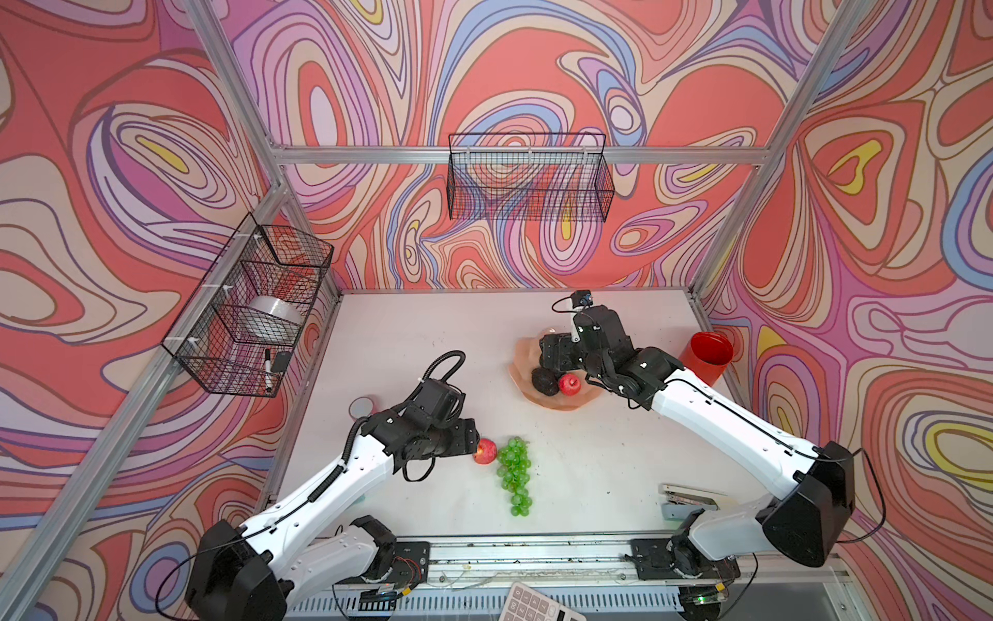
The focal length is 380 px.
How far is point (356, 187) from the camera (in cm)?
100.3
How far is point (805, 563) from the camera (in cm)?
44.3
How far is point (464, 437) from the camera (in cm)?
72.6
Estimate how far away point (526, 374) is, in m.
1.002
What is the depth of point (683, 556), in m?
0.658
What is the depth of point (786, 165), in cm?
90.6
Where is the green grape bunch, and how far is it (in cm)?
(513, 458), 82.2 cm
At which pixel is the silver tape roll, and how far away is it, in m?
(268, 319), 0.712 m
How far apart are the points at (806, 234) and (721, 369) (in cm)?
34.9
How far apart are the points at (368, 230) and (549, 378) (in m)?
0.670
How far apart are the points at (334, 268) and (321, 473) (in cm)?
85.8
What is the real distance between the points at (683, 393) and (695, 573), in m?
0.395
